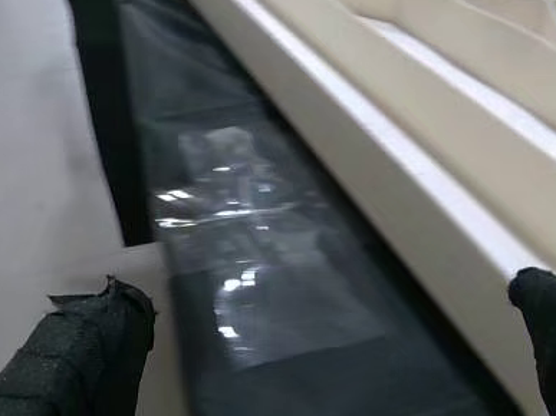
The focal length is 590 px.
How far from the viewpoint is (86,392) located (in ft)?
0.242

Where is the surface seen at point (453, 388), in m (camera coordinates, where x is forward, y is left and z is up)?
(0.176, -0.054, -0.056)

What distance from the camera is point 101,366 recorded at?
0.258ft

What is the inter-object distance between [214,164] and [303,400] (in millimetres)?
142

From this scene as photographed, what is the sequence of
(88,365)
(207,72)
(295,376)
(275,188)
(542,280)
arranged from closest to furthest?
(88,365) → (542,280) → (295,376) → (275,188) → (207,72)

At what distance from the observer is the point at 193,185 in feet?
0.901

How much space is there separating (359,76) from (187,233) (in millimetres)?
120

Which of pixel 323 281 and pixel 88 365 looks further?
pixel 323 281

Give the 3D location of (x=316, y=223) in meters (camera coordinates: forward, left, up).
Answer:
(0.247, -0.016, -0.007)

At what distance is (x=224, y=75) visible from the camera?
362 mm

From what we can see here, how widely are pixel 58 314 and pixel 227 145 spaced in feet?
0.723

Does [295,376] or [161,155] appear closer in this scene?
[295,376]

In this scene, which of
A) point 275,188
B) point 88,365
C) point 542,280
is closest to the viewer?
point 88,365

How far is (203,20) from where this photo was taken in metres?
0.428

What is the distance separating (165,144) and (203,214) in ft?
0.214

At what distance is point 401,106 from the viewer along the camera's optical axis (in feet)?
0.864

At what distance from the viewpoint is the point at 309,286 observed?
0.217 m

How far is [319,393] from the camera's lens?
0.178 meters

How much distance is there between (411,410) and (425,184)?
0.251ft

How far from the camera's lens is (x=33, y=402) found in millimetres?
66

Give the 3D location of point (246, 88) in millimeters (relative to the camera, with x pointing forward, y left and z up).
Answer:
(348, 18, 69)

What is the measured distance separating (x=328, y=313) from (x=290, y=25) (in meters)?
0.213

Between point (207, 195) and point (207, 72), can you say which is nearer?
point (207, 195)
